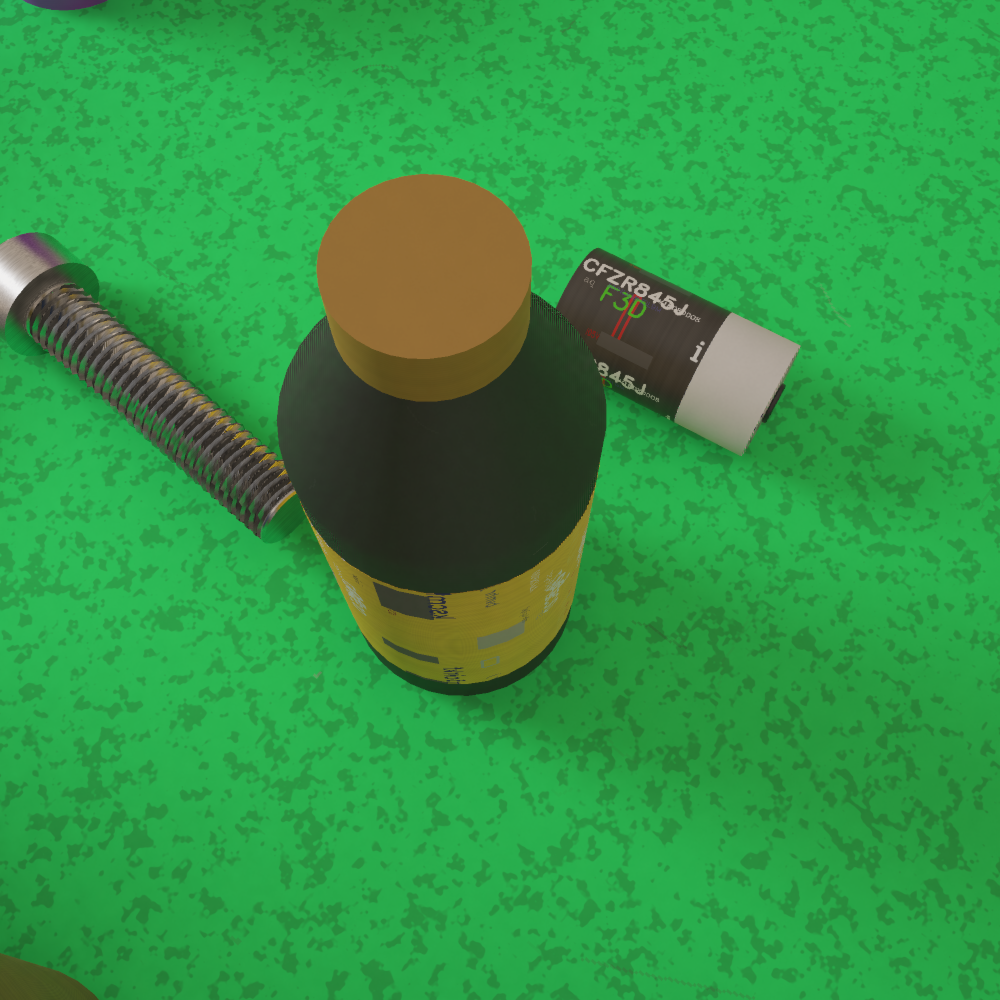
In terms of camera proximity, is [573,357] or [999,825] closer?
[573,357]

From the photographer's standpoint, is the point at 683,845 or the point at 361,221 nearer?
the point at 361,221

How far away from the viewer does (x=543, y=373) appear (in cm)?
18.1

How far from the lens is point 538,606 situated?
0.237 m

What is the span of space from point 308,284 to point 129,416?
0.069 m

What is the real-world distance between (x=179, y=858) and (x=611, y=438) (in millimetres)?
157

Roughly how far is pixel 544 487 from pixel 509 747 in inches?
4.66

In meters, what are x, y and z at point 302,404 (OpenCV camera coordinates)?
(-0.033, -0.016, 0.190)

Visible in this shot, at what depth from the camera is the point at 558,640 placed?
297mm

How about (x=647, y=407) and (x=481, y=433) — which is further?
(x=647, y=407)

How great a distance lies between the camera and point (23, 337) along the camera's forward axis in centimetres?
31.4

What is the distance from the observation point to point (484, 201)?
0.162 meters

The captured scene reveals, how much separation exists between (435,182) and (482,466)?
0.044 m

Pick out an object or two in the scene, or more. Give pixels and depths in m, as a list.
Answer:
- battery (677, 350): 0.293 m

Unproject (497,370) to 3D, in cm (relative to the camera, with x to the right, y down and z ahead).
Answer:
(0.0, -1.9, 16.4)

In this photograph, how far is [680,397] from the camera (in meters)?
0.296

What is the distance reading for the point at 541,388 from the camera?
0.180 m

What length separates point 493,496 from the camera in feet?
0.603
